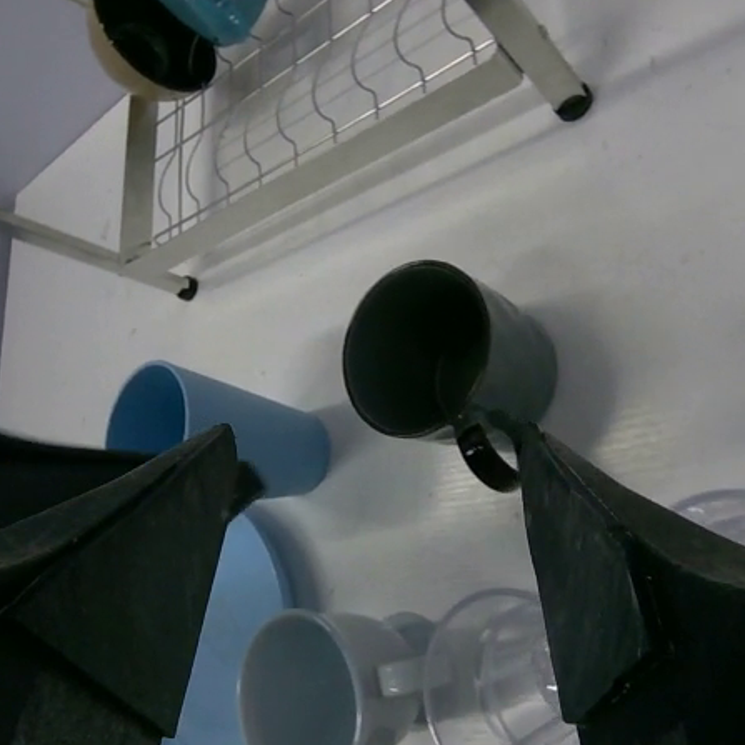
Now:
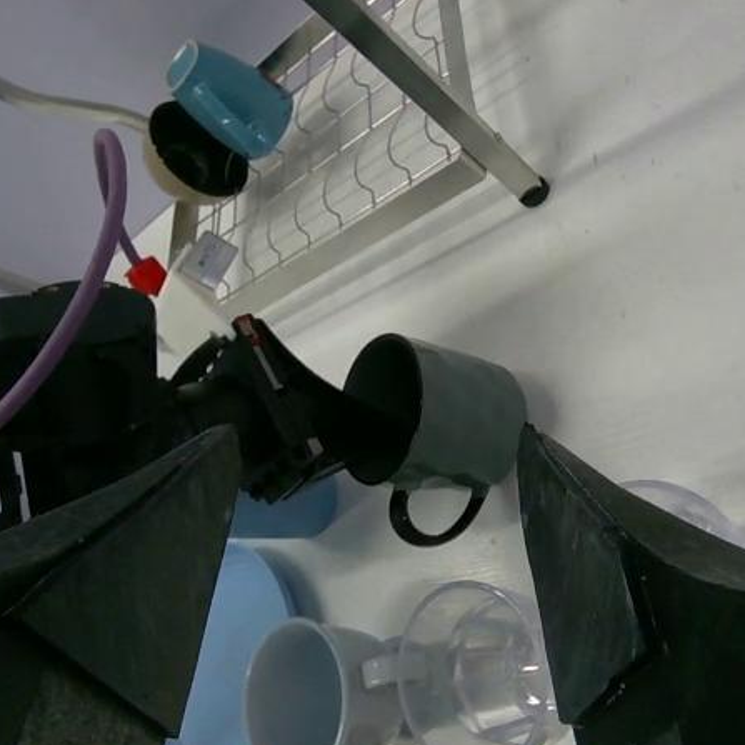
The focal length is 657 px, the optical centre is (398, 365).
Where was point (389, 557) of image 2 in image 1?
[394, 524]
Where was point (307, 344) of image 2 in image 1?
[292, 271]
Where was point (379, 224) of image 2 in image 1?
[382, 137]
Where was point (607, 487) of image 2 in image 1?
on the gripper
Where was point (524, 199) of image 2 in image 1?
[561, 110]
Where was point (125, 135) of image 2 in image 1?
[64, 9]
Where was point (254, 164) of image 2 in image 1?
[224, 52]
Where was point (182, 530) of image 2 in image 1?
on the gripper
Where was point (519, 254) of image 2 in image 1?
[553, 178]
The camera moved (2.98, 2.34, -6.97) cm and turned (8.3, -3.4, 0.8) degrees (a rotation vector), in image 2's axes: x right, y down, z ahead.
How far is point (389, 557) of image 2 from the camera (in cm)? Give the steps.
In image 1: (394, 524)
Lens distortion: small
With the camera's turn undone = (394, 524) rotated by (-8.3, 3.4, -0.8) degrees = (437, 629)
Shift in y = 629 - 557 = 72 px
Pixels from centre = 629 - 365 = 264 px
Depth = (focal length * move down - pixels from centre * move ahead) / shift = (657 * 2.34 - 264 * (-6.97)) / 72 = (1537.38 - (-1840.08)) / 72 = 3377.46 / 72 = 46.9 cm
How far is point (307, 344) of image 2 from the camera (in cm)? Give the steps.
In image 1: (292, 271)
Lens distortion: small
With the camera's turn undone = (292, 271) rotated by (-8.3, 3.4, -0.8) degrees = (332, 368)
Shift in x = 332 - 307 = 25 px
Pixels from centre = 332 - 398 = -66 px
Depth = (focal length * move right - pixels from centre * move ahead) / shift = (657 * 2.98 - (-66) * (-6.97)) / 25 = (1957.86 - 460.02) / 25 = 1497.84 / 25 = 59.9 cm
